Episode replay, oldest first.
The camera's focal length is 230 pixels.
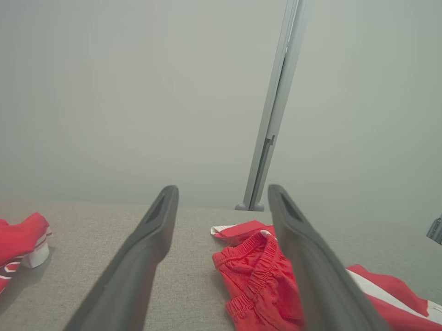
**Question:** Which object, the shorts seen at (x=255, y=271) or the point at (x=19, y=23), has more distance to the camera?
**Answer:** point at (x=19, y=23)

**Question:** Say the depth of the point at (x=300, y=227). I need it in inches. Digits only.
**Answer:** 3.0

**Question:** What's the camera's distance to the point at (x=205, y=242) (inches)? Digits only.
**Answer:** 14.1

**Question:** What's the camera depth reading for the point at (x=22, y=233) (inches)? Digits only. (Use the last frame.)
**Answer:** 9.2

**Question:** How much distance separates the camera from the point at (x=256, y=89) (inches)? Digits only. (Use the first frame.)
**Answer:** 26.8

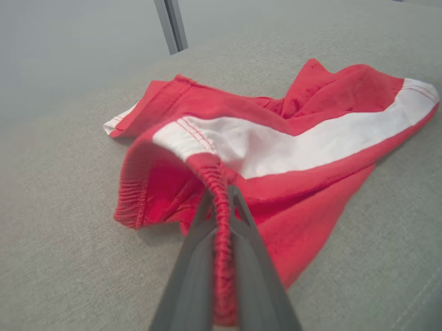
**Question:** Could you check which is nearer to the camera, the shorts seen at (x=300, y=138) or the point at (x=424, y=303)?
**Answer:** point at (x=424, y=303)

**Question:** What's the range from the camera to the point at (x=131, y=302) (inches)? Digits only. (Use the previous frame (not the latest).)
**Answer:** 2.2

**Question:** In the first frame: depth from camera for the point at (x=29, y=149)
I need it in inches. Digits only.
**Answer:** 23.9

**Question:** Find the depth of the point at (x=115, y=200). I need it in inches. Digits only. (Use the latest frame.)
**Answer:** 7.7

